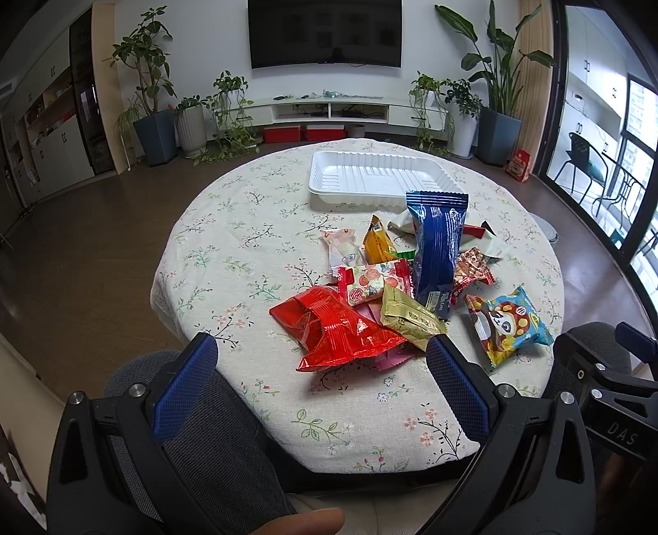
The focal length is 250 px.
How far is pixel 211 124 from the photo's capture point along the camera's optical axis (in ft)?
6.60

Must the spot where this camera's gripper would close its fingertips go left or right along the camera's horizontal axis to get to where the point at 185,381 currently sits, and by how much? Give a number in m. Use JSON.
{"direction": "left", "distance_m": 0.048}

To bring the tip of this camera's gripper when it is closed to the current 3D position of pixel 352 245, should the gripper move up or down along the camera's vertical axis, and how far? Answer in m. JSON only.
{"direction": "up", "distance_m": 0.063}

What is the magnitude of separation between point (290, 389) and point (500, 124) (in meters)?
2.57

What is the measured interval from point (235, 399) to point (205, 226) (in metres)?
0.32

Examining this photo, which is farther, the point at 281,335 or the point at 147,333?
the point at 147,333

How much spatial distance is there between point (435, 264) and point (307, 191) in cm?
34.2

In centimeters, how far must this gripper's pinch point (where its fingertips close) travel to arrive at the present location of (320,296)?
11.5

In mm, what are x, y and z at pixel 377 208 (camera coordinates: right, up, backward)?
(103, 103, -448)

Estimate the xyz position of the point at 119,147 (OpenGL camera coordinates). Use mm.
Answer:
(-2213, 1287, -1901)

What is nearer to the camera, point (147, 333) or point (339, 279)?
point (339, 279)

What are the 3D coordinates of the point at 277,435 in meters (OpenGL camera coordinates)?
(-0.039, -0.155, -0.191)

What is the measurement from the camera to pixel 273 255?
1.209ft

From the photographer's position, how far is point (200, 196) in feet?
1.69

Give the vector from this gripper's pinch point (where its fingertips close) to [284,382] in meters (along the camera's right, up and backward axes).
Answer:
(-0.035, -0.081, -0.097)

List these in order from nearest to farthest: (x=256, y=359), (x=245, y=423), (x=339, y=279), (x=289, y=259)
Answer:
(x=245, y=423)
(x=256, y=359)
(x=339, y=279)
(x=289, y=259)

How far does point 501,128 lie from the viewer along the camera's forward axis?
5.367ft

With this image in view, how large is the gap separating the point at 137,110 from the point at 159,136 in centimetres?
50.7

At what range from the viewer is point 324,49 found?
163.1 centimetres

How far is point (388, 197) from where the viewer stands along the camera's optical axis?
0.42m

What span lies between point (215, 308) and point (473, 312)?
11.95 inches

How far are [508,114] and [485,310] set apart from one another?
97.58 inches

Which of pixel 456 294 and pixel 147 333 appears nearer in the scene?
pixel 456 294

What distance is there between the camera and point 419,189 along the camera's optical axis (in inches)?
19.86

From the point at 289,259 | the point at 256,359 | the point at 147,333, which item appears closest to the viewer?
the point at 256,359

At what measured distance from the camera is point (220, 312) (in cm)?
29.1

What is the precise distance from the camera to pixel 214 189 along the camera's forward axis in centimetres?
53.4
